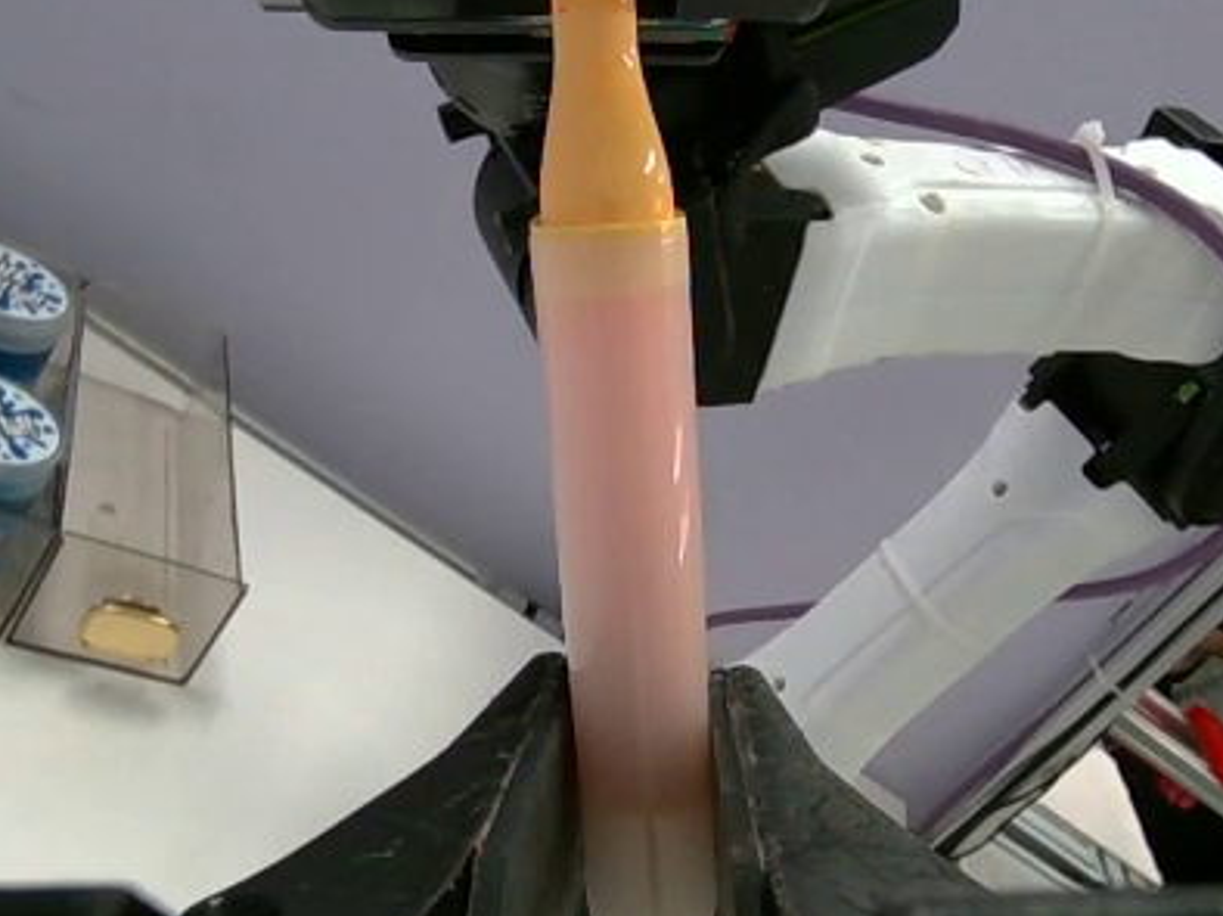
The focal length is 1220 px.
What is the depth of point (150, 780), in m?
0.508
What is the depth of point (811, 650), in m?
0.500
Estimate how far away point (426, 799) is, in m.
0.098
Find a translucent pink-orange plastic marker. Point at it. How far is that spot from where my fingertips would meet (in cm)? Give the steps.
Where the fingertips would meet: at (647, 684), depth ≈ 14.9 cm
Translucent pink-orange plastic marker: at (613, 284), depth ≈ 11.1 cm
Ahead = object depth - fingertip depth = 11.1 - 14.9 = -3.8 cm
Right of the fingertips ≈ -0.2 cm
Down from the fingertips ≈ -4.1 cm
Distance = sqrt(ahead^2 + right^2 + down^2) = sqrt((-3.8)^2 + (-0.2)^2 + (-4.1)^2) = 5.6 cm
